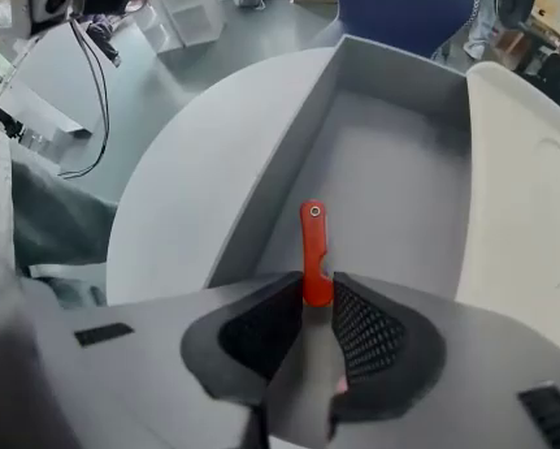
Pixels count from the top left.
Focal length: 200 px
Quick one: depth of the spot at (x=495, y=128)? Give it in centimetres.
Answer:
6.0 centimetres.
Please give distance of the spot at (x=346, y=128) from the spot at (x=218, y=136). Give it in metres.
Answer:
0.117 metres.
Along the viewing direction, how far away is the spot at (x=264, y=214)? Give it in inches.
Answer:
4.6 inches.
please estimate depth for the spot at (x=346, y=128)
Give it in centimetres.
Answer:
14.0 centimetres.
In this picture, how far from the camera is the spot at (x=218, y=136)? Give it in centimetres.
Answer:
17.3 centimetres.
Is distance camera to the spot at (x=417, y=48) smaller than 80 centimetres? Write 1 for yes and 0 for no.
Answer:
1
